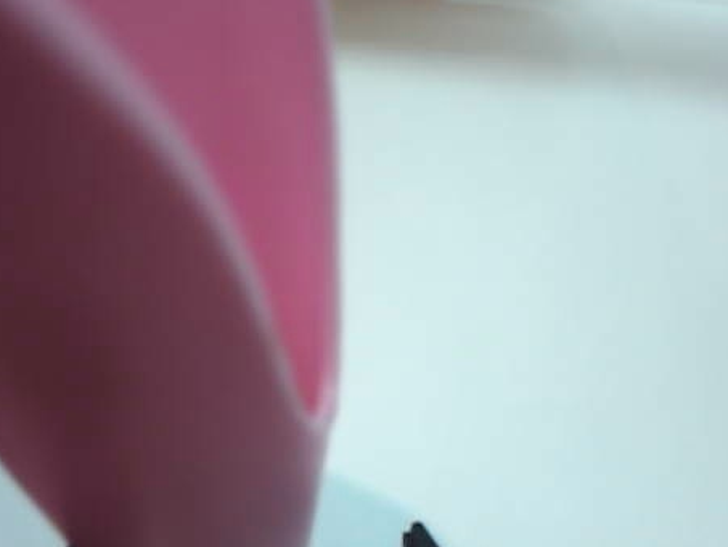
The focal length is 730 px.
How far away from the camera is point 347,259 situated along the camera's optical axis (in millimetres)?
299

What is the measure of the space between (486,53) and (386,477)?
27.3cm

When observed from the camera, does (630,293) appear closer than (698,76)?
Yes

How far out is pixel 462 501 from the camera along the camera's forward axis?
0.742 ft

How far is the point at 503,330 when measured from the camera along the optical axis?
0.901 feet

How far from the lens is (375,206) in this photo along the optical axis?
324 millimetres

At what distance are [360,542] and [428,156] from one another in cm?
19.3

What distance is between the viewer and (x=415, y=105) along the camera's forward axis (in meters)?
0.382

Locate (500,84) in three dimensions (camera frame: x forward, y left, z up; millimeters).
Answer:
(396, -73, 102)

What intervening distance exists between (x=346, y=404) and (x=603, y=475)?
8.4cm

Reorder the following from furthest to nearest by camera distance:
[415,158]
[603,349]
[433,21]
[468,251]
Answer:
[433,21], [415,158], [468,251], [603,349]

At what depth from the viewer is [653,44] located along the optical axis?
0.427 metres

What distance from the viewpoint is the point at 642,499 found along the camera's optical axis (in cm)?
22.8

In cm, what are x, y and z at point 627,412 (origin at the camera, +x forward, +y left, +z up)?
(25.0, -8.8, -4.6)

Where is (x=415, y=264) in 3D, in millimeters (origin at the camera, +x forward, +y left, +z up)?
(298, -21, 4)

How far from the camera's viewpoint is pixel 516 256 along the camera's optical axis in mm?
303

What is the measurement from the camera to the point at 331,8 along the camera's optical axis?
452 mm

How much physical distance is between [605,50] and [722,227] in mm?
151

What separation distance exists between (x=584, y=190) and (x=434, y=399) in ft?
0.447

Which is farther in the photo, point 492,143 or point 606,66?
point 606,66

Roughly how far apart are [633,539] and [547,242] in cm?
12.8

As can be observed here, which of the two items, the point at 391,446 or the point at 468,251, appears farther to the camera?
the point at 468,251

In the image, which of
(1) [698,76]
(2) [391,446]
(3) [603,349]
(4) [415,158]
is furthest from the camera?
(1) [698,76]
